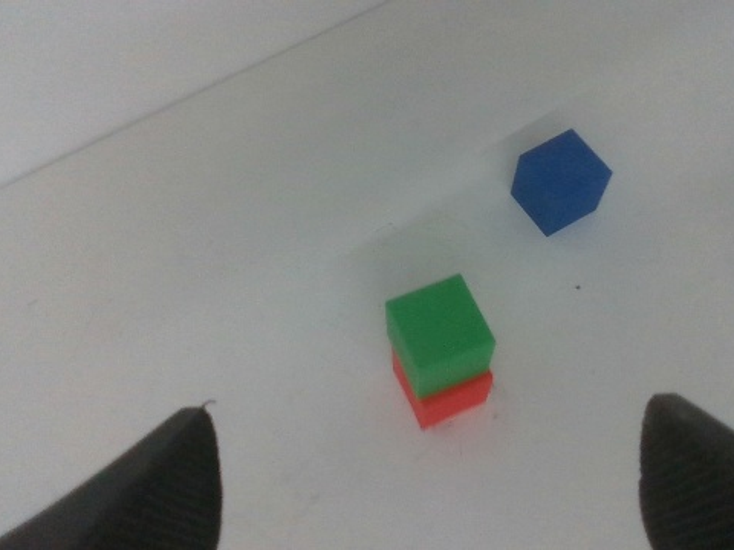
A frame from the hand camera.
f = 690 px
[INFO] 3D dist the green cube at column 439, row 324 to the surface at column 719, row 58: 41 centimetres
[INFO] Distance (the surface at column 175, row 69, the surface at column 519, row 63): 30 centimetres
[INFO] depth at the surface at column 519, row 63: 62 centimetres
